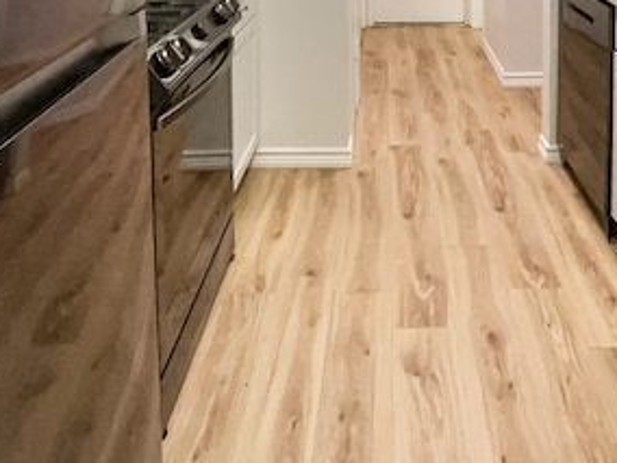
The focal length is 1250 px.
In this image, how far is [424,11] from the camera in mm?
10368

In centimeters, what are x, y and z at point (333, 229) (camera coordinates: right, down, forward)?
(9, -1, 446)

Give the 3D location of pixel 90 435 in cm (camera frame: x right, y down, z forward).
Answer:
(-25, 23, 144)

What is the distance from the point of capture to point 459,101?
6904 millimetres

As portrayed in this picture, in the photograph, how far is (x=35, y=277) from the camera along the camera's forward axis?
1176 mm

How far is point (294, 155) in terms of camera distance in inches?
210

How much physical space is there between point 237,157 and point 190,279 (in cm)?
142

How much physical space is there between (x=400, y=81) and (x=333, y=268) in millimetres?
3743

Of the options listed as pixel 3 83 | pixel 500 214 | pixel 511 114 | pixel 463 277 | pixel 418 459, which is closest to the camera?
pixel 3 83

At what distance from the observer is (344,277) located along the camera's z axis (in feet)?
12.9

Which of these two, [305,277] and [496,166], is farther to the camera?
[496,166]

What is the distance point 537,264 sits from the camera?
3995 mm

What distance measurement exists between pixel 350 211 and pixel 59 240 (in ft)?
11.3

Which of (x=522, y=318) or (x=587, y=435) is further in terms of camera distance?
(x=522, y=318)

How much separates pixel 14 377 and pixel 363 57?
7.67m

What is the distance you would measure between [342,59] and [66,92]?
3.98 m

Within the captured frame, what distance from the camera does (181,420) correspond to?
115 inches

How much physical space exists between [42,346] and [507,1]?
6.37m

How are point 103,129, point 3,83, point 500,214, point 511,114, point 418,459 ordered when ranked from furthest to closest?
point 511,114, point 500,214, point 418,459, point 103,129, point 3,83

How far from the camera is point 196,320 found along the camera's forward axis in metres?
3.31

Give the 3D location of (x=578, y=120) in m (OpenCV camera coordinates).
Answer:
(1.02, -0.42, 4.65)

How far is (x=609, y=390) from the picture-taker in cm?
302

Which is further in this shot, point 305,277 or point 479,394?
point 305,277
